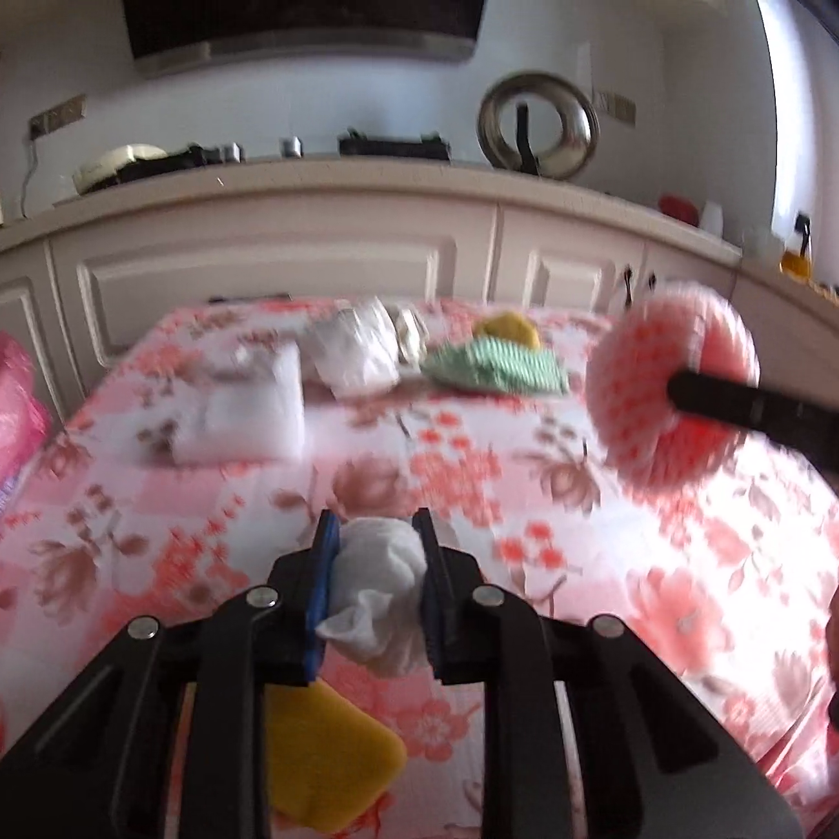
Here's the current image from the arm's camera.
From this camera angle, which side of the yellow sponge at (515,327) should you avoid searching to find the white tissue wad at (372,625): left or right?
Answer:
Right.
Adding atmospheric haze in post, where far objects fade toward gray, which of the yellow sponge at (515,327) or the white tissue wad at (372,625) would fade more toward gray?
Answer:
The yellow sponge.
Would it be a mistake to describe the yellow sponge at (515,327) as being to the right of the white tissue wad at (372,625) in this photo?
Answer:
No.
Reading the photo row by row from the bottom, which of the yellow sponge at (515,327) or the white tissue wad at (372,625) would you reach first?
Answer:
The white tissue wad.
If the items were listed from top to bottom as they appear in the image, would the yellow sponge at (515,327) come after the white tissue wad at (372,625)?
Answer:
No.
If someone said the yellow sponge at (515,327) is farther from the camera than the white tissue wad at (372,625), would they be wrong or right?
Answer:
Right.
